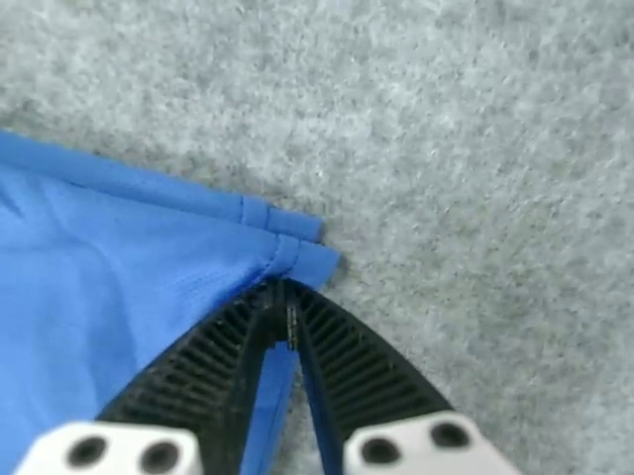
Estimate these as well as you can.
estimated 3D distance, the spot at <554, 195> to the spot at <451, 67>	4.7 centimeters
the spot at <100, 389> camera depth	13.5 centimeters
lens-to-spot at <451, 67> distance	11.4 centimeters
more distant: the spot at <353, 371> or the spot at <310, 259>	The spot at <310, 259>
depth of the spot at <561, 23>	11.2 centimeters
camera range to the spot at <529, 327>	13.9 centimeters
